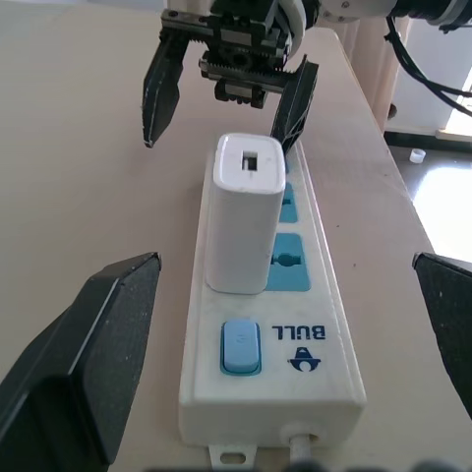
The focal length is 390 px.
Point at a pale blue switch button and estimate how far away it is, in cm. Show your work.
Location: (240, 333)
Opposite edges: (240, 320), (240, 375)
Apparent size = 375 - 320 = 55 px
Physical size ~ 1.8 cm
Distance = focal length * physical size / apparent size = 390 * 1.8 / 55 = 12.8 cm
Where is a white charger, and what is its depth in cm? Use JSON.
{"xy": [248, 169], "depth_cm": 12.4}
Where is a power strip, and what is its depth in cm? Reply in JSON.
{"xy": [303, 388], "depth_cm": 12.0}
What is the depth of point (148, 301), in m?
0.095
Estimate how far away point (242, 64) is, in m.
0.230
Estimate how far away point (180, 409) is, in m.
0.119
